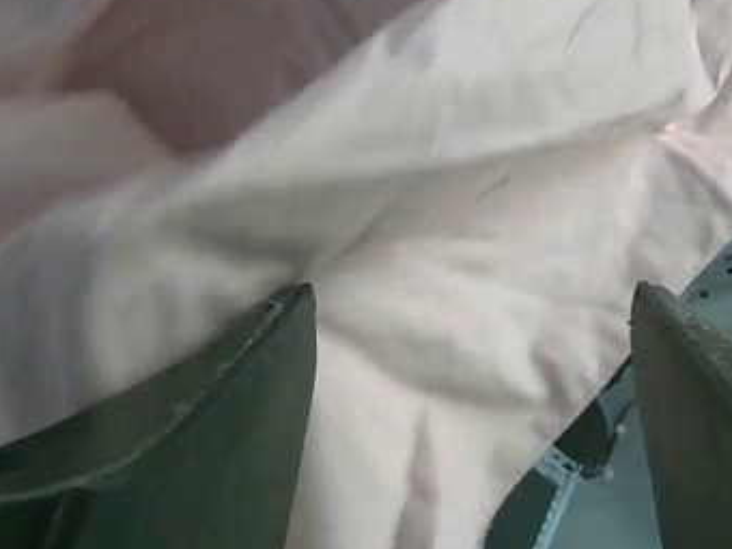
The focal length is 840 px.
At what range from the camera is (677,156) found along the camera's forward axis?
0.199 m

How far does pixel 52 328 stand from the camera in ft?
0.441

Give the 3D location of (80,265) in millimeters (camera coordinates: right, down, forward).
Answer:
(-42, -2, 131)

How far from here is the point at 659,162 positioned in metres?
0.198

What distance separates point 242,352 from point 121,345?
30 millimetres

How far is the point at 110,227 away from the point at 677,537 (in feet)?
0.301

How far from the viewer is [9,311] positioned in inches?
5.45

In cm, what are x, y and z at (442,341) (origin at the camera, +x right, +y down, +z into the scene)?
(1.5, 1.3, 16.6)

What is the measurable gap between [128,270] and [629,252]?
0.116 meters

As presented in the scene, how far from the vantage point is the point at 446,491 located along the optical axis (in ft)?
0.543

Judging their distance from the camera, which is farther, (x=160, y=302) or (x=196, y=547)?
(x=160, y=302)

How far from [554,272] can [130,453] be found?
4.80 inches

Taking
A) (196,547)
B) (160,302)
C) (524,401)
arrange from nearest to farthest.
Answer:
1. (196,547)
2. (160,302)
3. (524,401)

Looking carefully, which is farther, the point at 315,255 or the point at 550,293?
the point at 550,293

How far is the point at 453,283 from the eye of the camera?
0.170 metres

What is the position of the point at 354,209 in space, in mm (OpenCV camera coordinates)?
(-2, -12, 148)

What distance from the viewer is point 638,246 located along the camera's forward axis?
0.196 meters

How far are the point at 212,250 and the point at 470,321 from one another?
0.184ft

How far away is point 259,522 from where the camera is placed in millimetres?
115

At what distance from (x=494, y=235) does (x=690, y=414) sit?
0.262ft

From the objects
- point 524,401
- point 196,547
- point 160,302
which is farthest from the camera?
point 524,401

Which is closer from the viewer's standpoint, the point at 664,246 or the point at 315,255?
the point at 315,255

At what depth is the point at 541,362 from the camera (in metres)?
0.181
